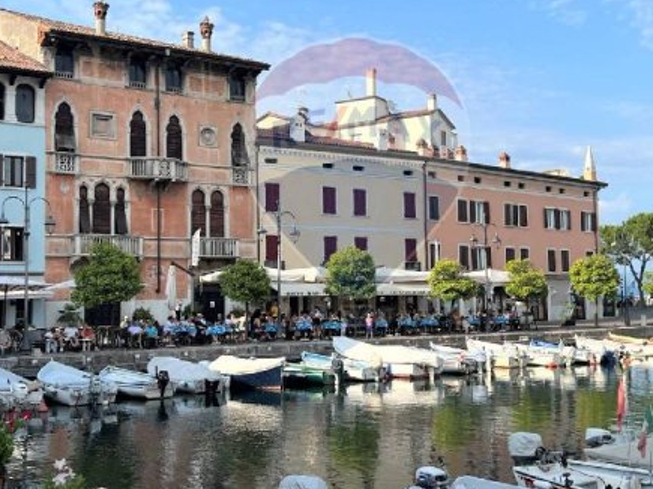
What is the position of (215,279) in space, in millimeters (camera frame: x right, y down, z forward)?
(-5185, 1646, 42075)

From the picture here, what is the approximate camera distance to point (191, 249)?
144 feet

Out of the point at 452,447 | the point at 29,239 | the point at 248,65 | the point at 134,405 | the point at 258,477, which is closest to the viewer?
the point at 258,477

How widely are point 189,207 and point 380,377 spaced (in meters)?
13.7

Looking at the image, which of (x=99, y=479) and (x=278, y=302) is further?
(x=278, y=302)

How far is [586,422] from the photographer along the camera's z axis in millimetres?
26316

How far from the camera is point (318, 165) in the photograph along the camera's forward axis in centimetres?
5020

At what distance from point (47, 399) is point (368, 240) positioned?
25.9 metres

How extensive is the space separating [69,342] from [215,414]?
1052cm

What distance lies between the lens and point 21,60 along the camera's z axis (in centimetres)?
4120

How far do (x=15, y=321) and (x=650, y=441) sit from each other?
30397 mm

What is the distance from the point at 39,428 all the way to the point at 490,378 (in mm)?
20504

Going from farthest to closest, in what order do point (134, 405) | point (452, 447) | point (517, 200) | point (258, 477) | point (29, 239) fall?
point (517, 200) > point (29, 239) > point (134, 405) > point (452, 447) > point (258, 477)

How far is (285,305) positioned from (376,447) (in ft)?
89.8

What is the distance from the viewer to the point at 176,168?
4383cm

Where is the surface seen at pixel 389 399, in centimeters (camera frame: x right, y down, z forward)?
(230, 564, 3257)

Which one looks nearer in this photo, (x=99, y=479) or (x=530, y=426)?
(x=99, y=479)

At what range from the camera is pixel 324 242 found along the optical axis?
50.4 metres

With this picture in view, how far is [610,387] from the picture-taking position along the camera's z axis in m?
35.7

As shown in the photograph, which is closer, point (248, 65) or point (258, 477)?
point (258, 477)

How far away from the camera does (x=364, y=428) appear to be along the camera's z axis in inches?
1010

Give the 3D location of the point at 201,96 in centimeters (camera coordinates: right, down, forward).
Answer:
(-639, -759, 4611)

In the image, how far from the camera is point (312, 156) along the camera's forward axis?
1966 inches
